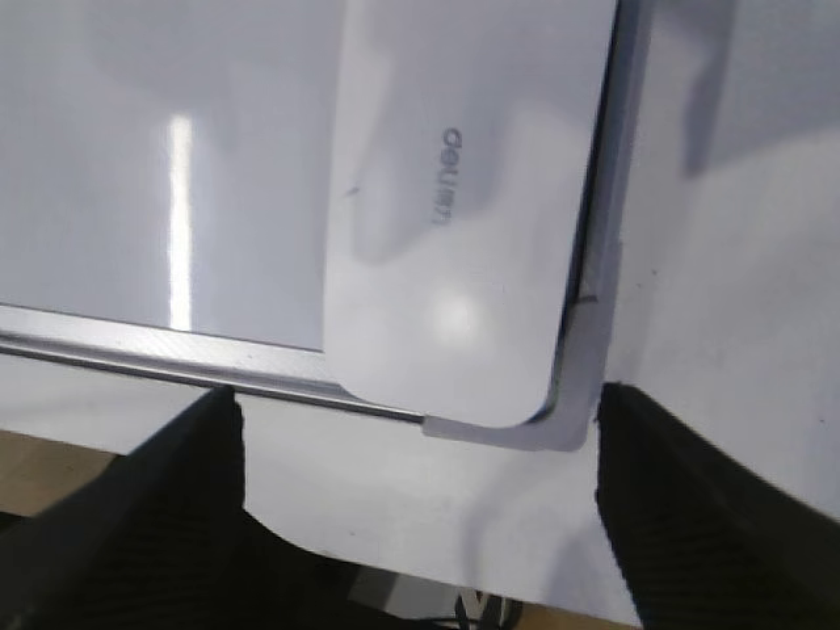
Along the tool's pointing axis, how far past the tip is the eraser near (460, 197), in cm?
5.2 cm.
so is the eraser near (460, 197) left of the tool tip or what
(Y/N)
N.
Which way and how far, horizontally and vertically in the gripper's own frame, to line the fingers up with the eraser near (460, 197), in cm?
1.2 cm to the right / 2.9 cm up.
